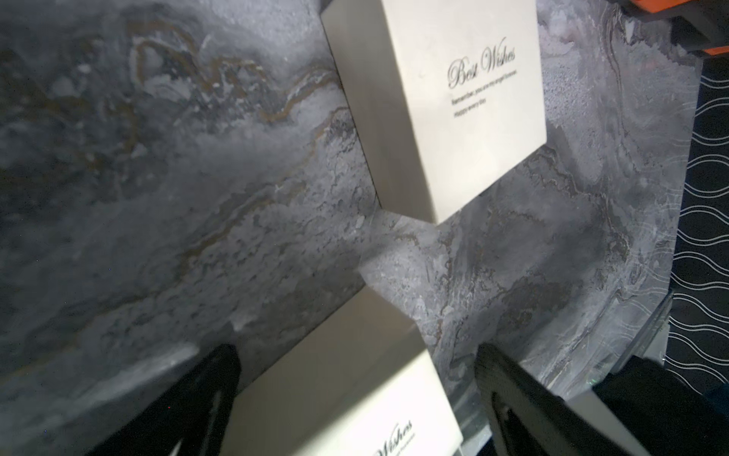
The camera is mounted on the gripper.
Operator: what's the side-to-side gap from the fingers to the cream drawer-style jewelry box at <439, 67>
Report lengths in millimetres.
Robot: 26 millimetres right
Operator: Give the along-axis distance from the fingertip plane to the cream drawer-style jewelry box at <439, 67>. Report lengths in millimetres.
Robot: 33 millimetres
Operator: How much higher or lower than the tool line is the cream drawer-style jewelry box at <439, 67>, as seen by the wrist camera in millimetres?
Robot: 91 millimetres up
